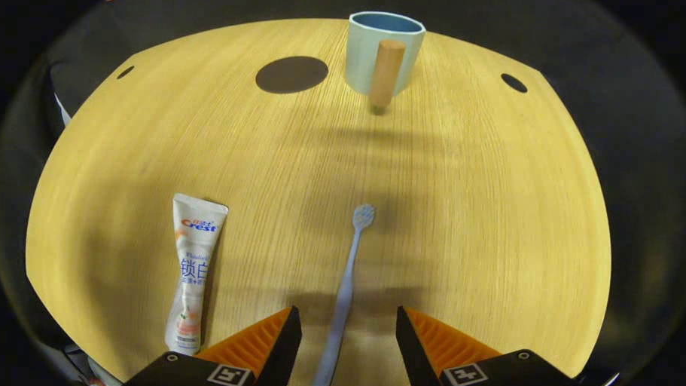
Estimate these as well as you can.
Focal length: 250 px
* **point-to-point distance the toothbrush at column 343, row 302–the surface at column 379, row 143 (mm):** 168
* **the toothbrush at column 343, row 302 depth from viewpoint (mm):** 161
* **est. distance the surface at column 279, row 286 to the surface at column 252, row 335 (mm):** 67
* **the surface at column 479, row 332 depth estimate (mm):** 147
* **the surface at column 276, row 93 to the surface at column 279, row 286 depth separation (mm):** 101
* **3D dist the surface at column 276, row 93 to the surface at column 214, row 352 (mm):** 293
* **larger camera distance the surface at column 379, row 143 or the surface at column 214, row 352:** surface at column 379, row 143
